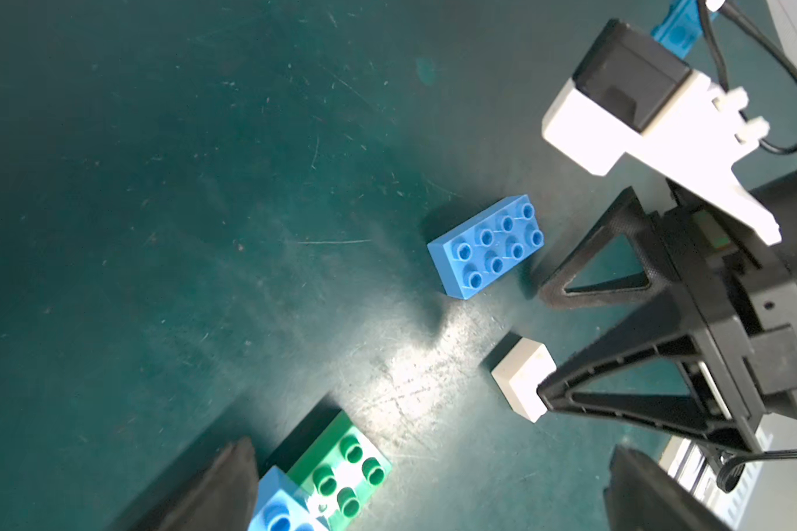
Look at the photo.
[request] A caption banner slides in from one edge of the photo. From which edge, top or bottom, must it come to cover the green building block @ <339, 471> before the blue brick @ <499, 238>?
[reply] bottom
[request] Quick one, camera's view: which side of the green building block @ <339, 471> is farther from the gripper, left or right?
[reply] left
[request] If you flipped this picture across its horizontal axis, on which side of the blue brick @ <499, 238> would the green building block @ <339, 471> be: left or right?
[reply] left
